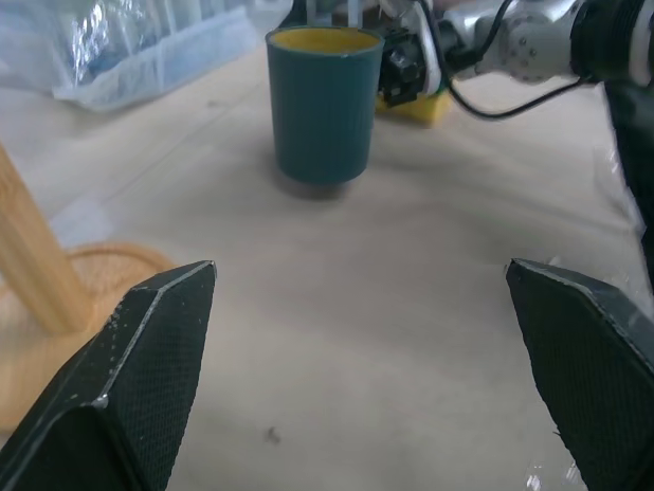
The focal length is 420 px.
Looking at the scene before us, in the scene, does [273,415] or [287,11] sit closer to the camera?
[273,415]

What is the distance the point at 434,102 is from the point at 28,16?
1.334 feet

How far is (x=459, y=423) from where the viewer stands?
0.195m

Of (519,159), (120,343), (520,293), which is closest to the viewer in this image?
(120,343)

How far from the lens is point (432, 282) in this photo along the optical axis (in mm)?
267

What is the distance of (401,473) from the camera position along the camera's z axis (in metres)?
0.178

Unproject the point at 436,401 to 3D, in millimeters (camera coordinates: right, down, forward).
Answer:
(54, 77, 204)

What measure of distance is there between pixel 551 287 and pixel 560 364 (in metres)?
0.015

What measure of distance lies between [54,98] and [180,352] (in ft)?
1.694

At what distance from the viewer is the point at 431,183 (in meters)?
0.350

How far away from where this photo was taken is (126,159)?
37.9 centimetres

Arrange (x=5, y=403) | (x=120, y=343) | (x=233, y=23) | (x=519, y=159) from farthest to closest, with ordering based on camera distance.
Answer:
(x=233, y=23) → (x=519, y=159) → (x=5, y=403) → (x=120, y=343)

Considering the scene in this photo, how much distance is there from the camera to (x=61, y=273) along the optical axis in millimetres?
211

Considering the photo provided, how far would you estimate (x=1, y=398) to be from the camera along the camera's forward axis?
195 mm

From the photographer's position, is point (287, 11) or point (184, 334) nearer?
point (184, 334)

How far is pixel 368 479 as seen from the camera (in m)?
0.176

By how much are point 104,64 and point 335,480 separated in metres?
0.440

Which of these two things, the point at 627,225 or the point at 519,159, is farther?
the point at 519,159

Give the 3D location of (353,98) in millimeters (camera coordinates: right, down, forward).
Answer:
(18, -98, 279)

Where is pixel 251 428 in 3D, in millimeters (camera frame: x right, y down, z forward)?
(-35, 86, 193)

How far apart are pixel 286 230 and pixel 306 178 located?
44 mm

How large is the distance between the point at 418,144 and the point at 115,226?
0.272 metres

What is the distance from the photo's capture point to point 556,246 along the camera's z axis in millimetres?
294
